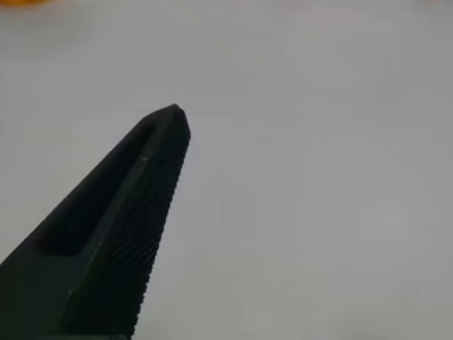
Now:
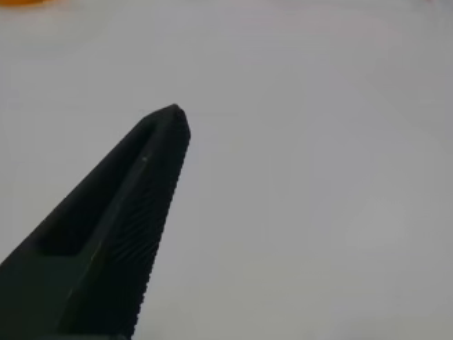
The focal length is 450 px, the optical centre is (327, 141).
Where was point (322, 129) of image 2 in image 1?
[321, 128]
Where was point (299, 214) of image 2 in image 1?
[297, 214]
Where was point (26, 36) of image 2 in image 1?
[26, 36]
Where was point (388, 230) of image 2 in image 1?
[387, 229]
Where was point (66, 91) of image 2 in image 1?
[66, 91]
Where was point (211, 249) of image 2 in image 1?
[210, 249]
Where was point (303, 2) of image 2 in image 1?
[302, 1]
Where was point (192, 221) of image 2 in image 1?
[191, 221]
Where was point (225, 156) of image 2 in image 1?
[224, 156]
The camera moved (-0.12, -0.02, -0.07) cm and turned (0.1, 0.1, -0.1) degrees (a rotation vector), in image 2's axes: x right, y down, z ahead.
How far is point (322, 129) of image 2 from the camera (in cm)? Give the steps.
In image 1: (321, 128)
Lens distortion: small
With the camera's turn undone = (321, 128) rotated by (-0.1, -0.1, 0.1) degrees = (320, 129)
Shift in x = 320 - 322 = -2 px, too small to triangulate
Depth ≈ 32.9 cm
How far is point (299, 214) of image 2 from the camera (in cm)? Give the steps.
In image 1: (297, 214)
Lens distortion: small
With the camera's turn undone = (297, 214) rotated by (-0.1, -0.1, 0.1) degrees = (296, 215)
Shift in x = 296 - 299 = -3 px, too small to triangulate
Depth ≈ 27.3 cm
